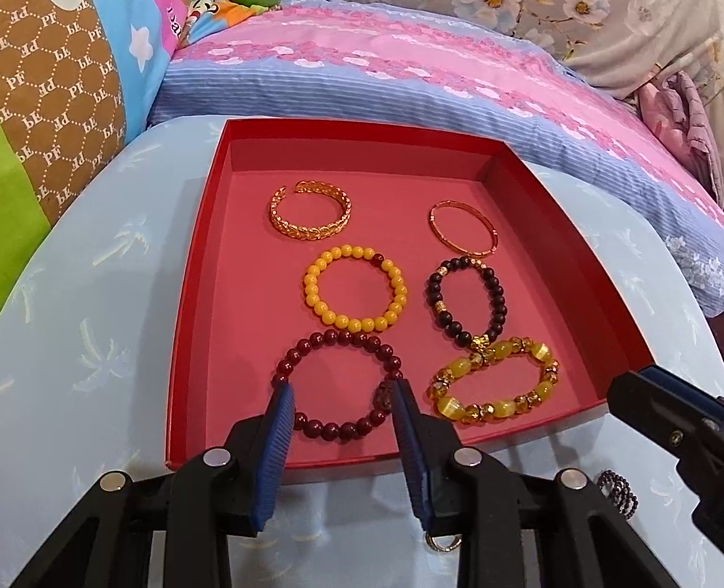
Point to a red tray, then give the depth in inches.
x=201, y=291, 6.6 inches
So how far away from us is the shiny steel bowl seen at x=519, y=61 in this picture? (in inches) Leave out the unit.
Shiny steel bowl not found
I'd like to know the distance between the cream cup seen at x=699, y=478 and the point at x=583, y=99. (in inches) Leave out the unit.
Not in this picture
